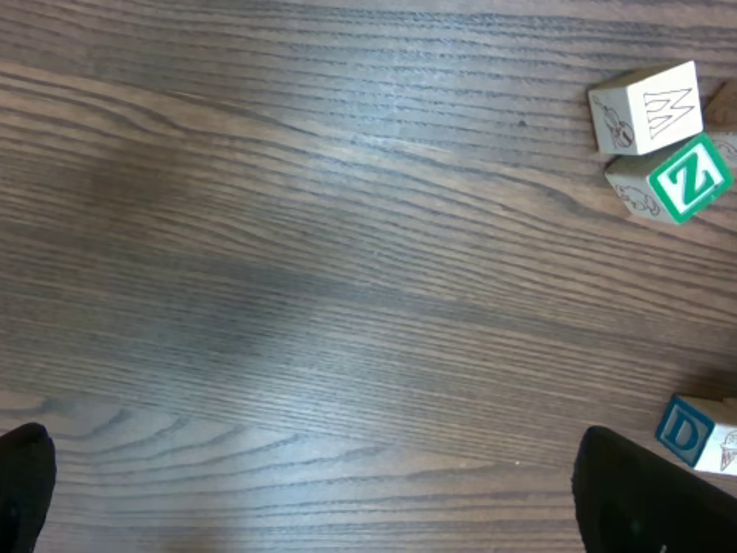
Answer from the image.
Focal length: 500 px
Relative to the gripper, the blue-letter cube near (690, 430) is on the right.
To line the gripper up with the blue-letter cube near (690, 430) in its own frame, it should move 20.9 cm right and 12.1 cm down.
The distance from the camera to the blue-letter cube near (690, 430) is 26.9 cm.
